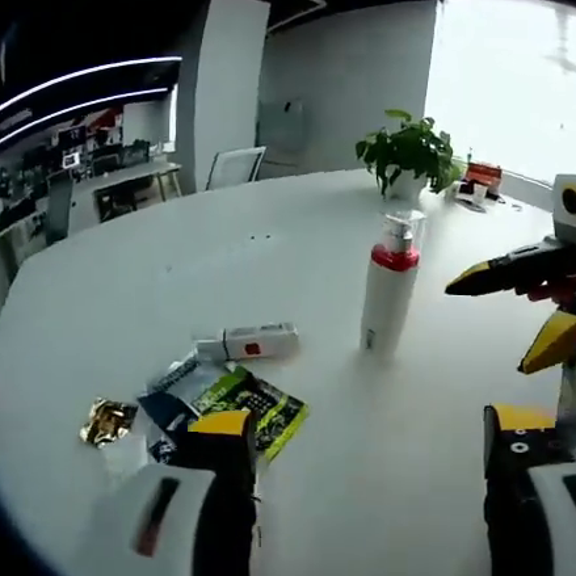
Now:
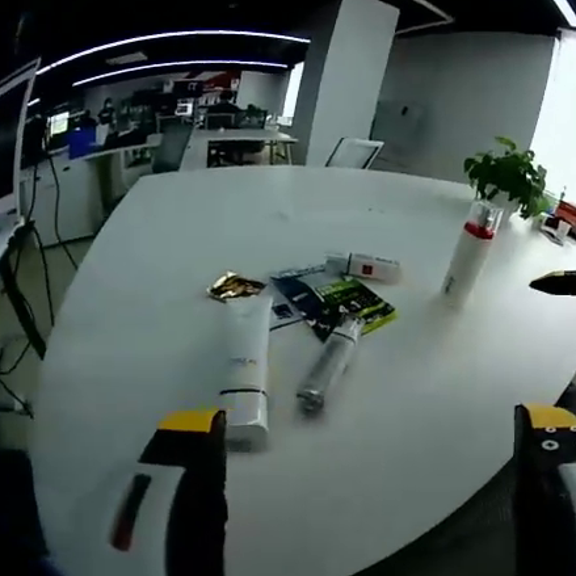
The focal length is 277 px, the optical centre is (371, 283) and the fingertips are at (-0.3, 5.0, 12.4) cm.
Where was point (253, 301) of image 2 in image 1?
[127, 442]
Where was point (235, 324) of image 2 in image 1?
[112, 488]
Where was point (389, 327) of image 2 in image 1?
[301, 432]
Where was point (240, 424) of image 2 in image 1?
out of view
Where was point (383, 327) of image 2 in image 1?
[294, 437]
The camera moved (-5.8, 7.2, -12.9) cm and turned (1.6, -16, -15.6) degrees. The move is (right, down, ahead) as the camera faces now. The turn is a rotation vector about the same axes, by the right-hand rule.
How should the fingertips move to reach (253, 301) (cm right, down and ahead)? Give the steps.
In image 1: (127, 442)
Lens distortion: too large to triangulate
Depth ≈ 32.7 cm
Right of the camera ≈ -14.8 cm
Down from the camera ≈ 2.2 cm
From the fingertips = (right, down, depth) - fingertips = (-14.8, 2.2, 32.7) - (-0.3, 5.0, 12.4) = (-14.5, -2.8, 20.3) cm
Between the fingers? no
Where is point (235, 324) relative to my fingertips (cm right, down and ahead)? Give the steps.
In image 1: (112, 488)
Lens distortion: too large to triangulate
Depth ≈ 27.1 cm
Right of the camera ≈ -14.6 cm
Down from the camera ≈ 4.4 cm
From the fingertips = (right, down, depth) - fingertips = (-14.6, 4.4, 27.1) - (-0.3, 5.0, 12.4) = (-14.3, -0.6, 14.7) cm
Between the fingers? no
